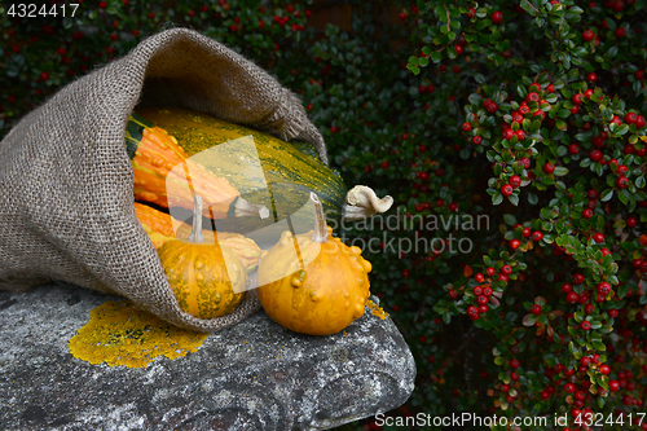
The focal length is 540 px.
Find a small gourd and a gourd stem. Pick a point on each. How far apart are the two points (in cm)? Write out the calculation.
Small gourd: at (313, 280), depth ~ 36.4 cm
Gourd stem: at (318, 220), depth ~ 38.7 cm
Offset across the image ~ 4.0 cm
Depth offset = 38.7 - 36.4 = 2.3 cm
Total distance = sqrt(offset across the image**2 + depth offset**2) = sqrt(4.0**2 + 2.3**2) = 4.6 cm
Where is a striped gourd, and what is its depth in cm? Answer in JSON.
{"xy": [263, 188], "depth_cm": 44.5}
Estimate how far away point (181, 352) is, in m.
0.373
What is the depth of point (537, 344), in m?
0.560
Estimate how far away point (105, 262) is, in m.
0.359
